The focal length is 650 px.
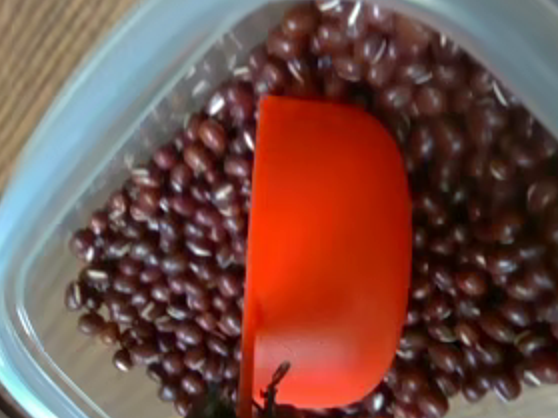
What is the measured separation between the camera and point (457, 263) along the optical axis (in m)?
0.137

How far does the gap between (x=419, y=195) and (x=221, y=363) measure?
77mm

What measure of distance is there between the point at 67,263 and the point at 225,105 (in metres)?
0.062

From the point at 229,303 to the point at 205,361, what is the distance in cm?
2.0

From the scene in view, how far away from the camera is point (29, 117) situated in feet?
0.732

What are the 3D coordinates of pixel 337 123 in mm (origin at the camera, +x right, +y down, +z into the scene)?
(11, -16, 122)

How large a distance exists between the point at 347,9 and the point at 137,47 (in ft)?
0.144

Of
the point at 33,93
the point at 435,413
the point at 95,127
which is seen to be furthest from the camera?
the point at 33,93

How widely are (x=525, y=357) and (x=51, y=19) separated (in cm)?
16.2

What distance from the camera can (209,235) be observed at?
0.164 meters

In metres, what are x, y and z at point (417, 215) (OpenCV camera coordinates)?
(0.029, 0.001, 0.136)

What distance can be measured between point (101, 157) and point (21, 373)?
7.5 cm

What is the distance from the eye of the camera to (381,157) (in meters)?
0.121

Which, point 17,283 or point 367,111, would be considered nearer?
point 367,111

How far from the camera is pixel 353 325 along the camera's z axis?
4.41 inches

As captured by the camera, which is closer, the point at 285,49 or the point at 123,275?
the point at 285,49

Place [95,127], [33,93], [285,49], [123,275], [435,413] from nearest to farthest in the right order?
[95,127], [285,49], [435,413], [123,275], [33,93]

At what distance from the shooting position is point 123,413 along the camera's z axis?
303 mm

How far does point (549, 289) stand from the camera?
0.123 meters

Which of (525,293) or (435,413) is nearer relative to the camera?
(525,293)

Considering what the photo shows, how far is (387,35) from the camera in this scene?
121 mm

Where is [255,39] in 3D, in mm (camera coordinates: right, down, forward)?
(-5, -35, 135)

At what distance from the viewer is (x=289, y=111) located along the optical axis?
0.404 ft
